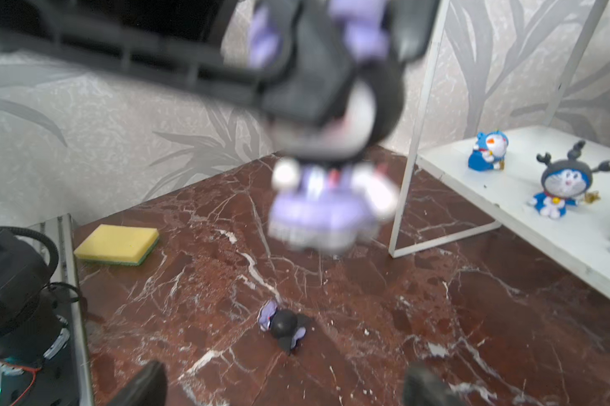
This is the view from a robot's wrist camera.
In the horizontal range covered by the blue-white toy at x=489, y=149 and the purple figurine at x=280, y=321, is the purple figurine at the right or left end?
left
Which side of the photo, top or bottom, should a crop start from so that the purple figurine disappears before the blue-white toy?
bottom
When the wrist drifts right in the image from above the blue-white toy, is it going away from or toward the purple figurine?
away from
Reading the image line by line, starting at the top like a page of text, which of the blue-white toy or the purple figurine comes later?
the purple figurine
